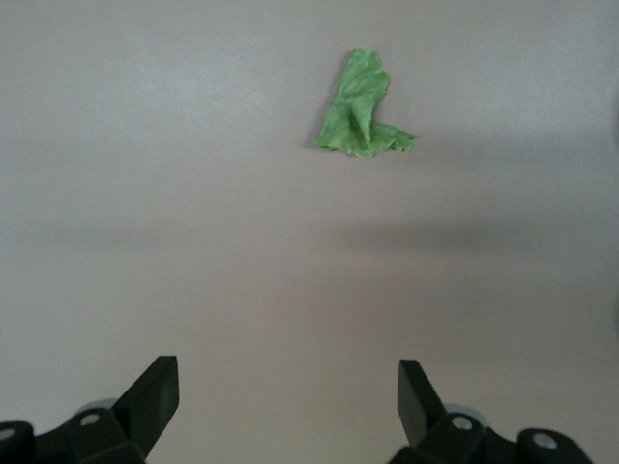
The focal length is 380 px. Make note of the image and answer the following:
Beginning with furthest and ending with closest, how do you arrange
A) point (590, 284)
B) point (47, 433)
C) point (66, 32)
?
1. point (590, 284)
2. point (66, 32)
3. point (47, 433)

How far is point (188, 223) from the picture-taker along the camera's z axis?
45.6 centimetres

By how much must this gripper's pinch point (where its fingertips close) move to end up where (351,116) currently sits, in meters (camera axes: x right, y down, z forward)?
(0.052, -0.190, 0.236)

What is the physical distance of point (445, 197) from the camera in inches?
17.11

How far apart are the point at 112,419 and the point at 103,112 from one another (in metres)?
0.409

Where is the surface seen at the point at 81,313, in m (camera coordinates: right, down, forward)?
(-0.310, 0.104, 0.498)

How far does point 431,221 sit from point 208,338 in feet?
1.068

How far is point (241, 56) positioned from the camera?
1.316ft

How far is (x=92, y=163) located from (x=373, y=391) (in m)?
0.462

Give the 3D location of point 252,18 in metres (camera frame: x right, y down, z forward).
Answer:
(-0.063, -0.228, 0.390)

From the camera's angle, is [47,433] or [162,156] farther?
[162,156]

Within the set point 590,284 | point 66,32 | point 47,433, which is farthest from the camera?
point 590,284

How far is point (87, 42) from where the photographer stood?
40.3 centimetres

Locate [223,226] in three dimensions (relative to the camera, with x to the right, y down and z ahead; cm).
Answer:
(-10.8, -1.2, 45.6)

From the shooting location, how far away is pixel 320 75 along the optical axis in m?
0.404

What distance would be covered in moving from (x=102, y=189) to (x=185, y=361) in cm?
24.9

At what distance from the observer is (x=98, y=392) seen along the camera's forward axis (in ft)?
1.751

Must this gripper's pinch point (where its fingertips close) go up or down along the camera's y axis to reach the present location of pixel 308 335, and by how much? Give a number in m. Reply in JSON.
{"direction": "down", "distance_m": 0.069}

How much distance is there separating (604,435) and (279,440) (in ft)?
1.494

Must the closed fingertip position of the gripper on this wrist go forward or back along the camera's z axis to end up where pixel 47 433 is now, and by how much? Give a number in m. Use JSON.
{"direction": "back", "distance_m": 0.056}

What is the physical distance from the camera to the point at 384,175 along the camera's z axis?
1.413ft

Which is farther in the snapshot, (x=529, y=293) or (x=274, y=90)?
(x=529, y=293)

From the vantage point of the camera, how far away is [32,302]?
19.56 inches

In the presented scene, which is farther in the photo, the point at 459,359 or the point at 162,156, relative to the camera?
the point at 459,359

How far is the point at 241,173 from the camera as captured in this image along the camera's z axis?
0.437 metres

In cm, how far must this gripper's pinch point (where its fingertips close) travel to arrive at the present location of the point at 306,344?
34.2

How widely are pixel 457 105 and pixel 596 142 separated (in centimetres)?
16.0
